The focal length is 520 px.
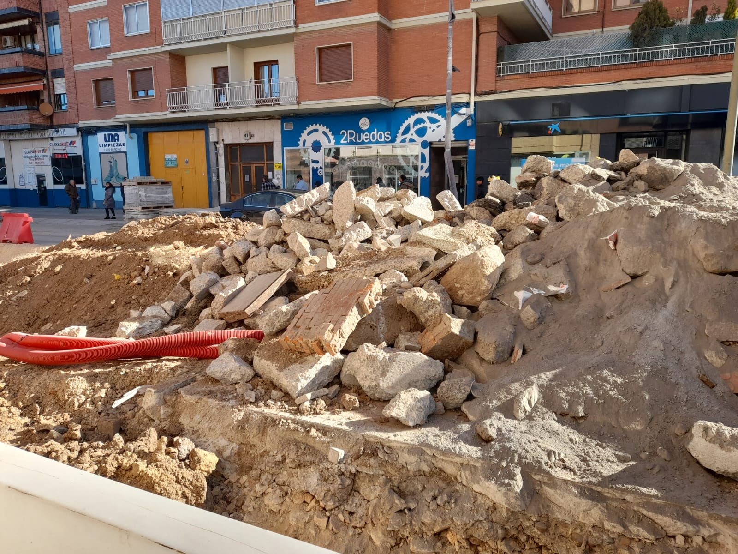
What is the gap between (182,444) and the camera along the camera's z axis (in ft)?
12.1

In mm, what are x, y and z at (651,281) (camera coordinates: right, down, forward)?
(2170, 34, 4020)

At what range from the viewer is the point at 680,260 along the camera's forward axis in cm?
400

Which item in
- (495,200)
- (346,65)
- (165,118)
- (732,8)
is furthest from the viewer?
(165,118)

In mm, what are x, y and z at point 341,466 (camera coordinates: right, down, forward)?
(-179, 1217, 3363)

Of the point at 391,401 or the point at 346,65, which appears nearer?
the point at 391,401

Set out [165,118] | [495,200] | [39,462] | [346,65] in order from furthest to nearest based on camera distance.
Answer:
[165,118] → [346,65] → [495,200] → [39,462]

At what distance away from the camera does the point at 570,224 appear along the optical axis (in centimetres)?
514

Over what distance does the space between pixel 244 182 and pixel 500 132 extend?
38.1ft

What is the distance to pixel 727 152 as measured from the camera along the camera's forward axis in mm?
7855

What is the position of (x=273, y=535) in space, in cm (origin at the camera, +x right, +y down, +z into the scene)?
(-24, 65, 132)

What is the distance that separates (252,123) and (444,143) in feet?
29.0

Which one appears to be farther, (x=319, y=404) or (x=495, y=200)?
(x=495, y=200)

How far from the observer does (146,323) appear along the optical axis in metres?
6.12

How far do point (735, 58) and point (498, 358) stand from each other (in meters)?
7.16

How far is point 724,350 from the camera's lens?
350 centimetres

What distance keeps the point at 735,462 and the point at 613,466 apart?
585 mm

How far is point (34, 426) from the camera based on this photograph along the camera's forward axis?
13.8ft

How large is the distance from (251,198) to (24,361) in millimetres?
10419

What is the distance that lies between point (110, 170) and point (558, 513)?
2896 cm

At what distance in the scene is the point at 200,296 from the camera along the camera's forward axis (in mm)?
6500

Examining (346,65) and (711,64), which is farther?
(346,65)

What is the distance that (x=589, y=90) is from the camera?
16766mm
